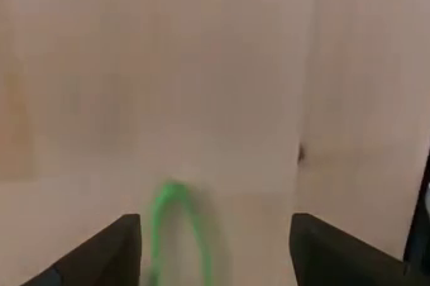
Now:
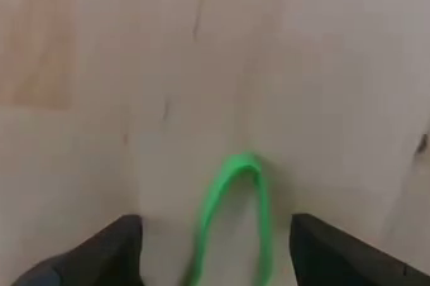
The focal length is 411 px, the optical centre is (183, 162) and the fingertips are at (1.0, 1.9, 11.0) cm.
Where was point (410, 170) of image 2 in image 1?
[297, 173]
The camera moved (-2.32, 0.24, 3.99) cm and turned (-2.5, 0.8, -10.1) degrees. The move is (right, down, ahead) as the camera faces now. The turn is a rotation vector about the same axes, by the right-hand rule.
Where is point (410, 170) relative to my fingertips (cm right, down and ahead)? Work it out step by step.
Same point in image 1: (297, 173)
Lens distortion: small
Without the rotation = (297, 173) rotated by (2.5, -0.8, 10.1) degrees = (289, 174)
Shift in x = 289 − 410 = -121 px
Pixels from centre = 289 − 183 = 106 px
Depth = (focal length × move right − pixels from centre × move ahead) / shift = (411 × (-2.32) − 106 × 3.99) / (-121) = (-953.52 − 422.94) / (-121) = -1376.46 / (-121) = 11.4 cm
Right of the camera = (x − centre x) × depth / focal length = (410 − 183) × 11.4 / 411 = 6.3 cm
Down from the camera = (y − centre y) × depth / focal length = (170 − 162) × 11.4 / 411 = 0.2 cm
From the fingertips = (right, down, depth) − fingertips = (6.3, 0.2, 11.4) − (1.0, 1.9, 11.0) = (5.3, -1.7, 0.4) cm
Between the fingers? no
